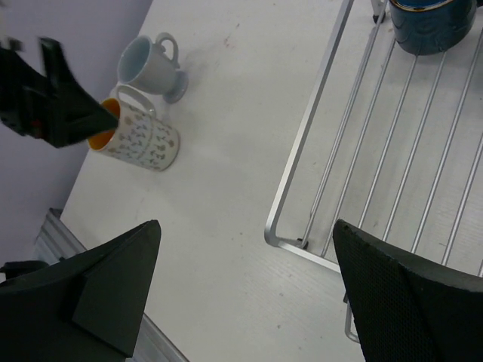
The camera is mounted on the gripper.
Q: Is the dark blue handled mug further left than the gripper is? Return a boolean.
A: False
Q: Approach-axis distance from fingertips to the dark blue handled mug, please. Give it in centimeters.
A: Around 17.3 cm to go.
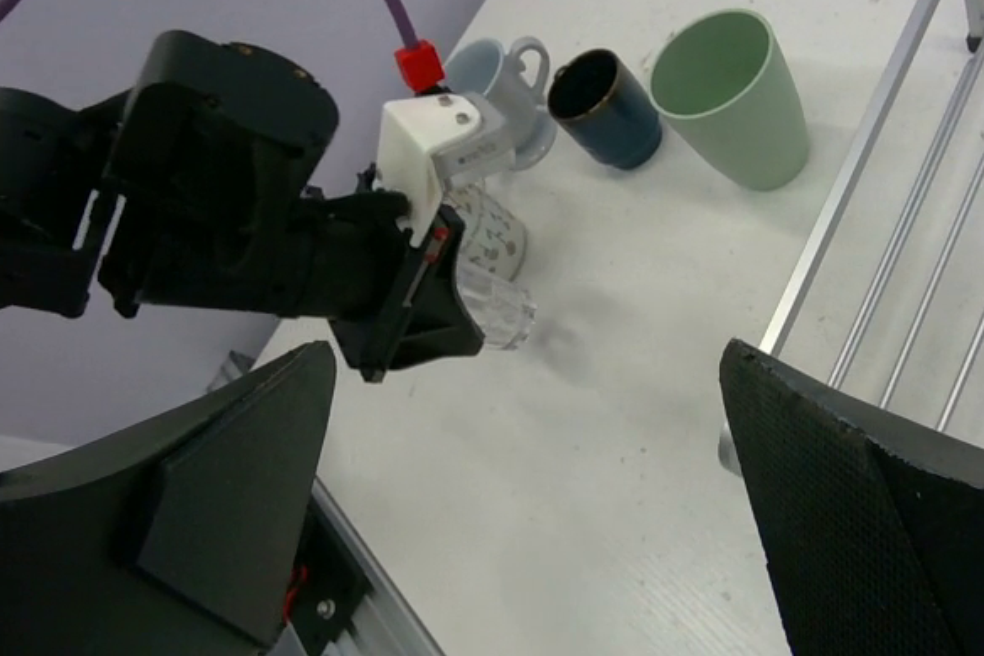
Q: Is the dark blue mug further left than the gripper is? Return a boolean.
A: False
Q: Approach-axis distance from fingertips to the dark blue mug, please. Give it in centimeters.
A: Around 30.1 cm to go.
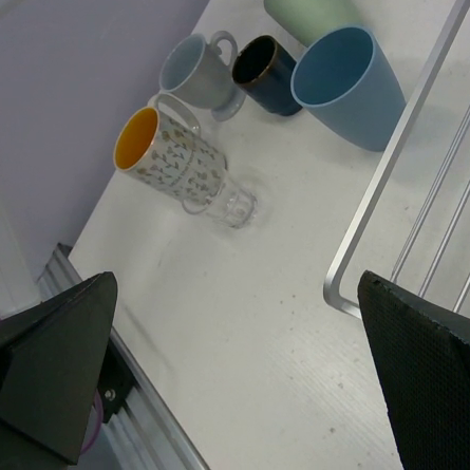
Q: Is the dish rack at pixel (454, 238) further left than the gripper is? Return a boolean.
A: False
Q: Approach-axis distance from fingertips to the light blue tumbler at pixel (358, 105), please. Give it in centimeters.
A: Around 20.3 cm to go.
